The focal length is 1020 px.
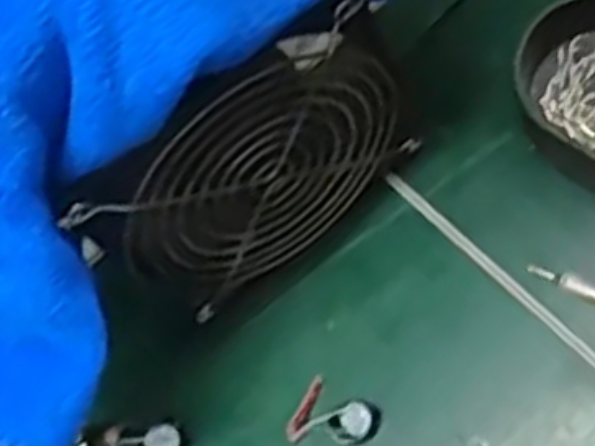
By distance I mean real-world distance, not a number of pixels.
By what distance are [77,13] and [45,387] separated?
4.61 inches

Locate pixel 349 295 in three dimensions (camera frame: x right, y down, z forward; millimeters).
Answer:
(22, 30, 418)

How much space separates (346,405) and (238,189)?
0.093m

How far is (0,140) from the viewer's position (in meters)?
0.300

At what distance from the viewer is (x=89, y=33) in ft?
0.949

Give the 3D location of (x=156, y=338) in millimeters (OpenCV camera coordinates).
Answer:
(-54, 46, 430)

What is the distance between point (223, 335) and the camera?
42.9 centimetres

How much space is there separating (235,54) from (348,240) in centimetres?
13.7

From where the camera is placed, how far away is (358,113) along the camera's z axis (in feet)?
1.268

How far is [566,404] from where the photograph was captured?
0.375 m

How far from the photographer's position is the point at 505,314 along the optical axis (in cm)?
39.0

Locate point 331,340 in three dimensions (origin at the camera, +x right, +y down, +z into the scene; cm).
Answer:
(1.5, 4.7, 41.4)

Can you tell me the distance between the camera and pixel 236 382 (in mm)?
419

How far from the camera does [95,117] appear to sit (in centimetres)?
30.5

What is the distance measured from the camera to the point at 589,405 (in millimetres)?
373
